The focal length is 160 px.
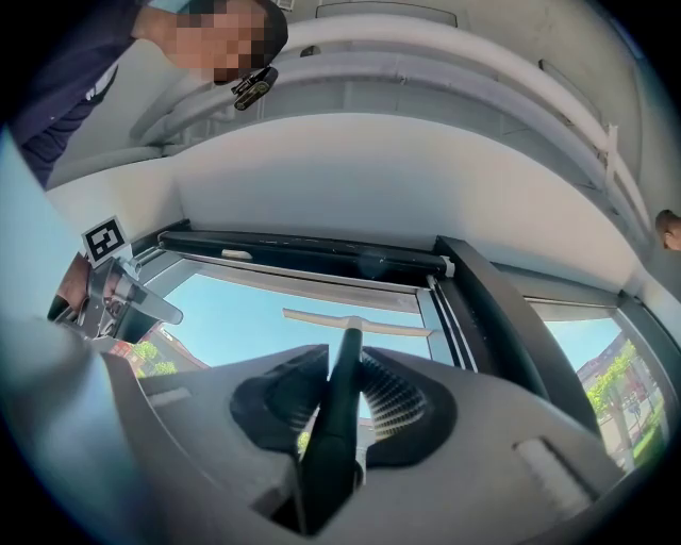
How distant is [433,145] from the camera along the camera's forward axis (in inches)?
9.79

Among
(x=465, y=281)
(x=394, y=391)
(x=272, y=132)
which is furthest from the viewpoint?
(x=272, y=132)

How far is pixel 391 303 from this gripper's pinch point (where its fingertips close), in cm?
23.9

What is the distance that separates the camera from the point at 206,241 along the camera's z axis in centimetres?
29.9

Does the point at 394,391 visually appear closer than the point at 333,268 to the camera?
Yes

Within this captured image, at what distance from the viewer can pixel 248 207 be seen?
1.236ft

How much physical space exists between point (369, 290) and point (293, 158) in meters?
0.34

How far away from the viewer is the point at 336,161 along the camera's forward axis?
11.76 inches

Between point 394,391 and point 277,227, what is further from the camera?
point 277,227

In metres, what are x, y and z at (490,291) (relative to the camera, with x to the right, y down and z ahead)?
(0.192, 0.025, 0.171)

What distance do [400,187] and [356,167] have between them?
10.0cm

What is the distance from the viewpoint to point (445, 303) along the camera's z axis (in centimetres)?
20.7

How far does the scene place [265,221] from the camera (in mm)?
390

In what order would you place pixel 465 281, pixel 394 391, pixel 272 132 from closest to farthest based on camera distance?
pixel 394 391 < pixel 465 281 < pixel 272 132

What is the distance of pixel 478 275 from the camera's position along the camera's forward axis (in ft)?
0.66

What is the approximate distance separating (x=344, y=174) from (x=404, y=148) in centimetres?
13.5

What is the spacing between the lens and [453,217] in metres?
0.31

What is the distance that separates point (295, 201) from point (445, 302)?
366 millimetres

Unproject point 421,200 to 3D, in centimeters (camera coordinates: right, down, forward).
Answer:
(16.4, -15.3, 30.9)

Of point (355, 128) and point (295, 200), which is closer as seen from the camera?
point (355, 128)

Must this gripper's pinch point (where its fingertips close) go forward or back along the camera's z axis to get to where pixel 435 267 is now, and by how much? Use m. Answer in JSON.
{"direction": "forward", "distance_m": 0.141}

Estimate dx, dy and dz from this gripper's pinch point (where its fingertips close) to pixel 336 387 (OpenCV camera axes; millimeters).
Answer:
(2, 18, -20)

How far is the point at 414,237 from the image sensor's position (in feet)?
1.15

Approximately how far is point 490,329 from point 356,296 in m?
0.24

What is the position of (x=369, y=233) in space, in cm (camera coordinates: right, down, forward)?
(5.7, -8.9, 36.4)

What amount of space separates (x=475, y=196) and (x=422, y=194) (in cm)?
12.2

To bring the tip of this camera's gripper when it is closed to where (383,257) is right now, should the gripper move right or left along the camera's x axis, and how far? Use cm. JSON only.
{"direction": "right", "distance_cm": 7.0}
